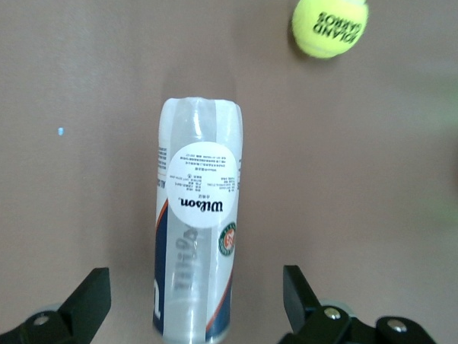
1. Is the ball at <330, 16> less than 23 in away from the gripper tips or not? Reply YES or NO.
YES
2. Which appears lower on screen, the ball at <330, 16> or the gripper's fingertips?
The gripper's fingertips
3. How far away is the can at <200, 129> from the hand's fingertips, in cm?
Approximately 11.1 cm
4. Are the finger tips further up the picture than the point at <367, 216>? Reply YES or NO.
NO
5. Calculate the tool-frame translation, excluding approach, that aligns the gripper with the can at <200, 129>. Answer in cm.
Left 0.1 cm, up 7.9 cm
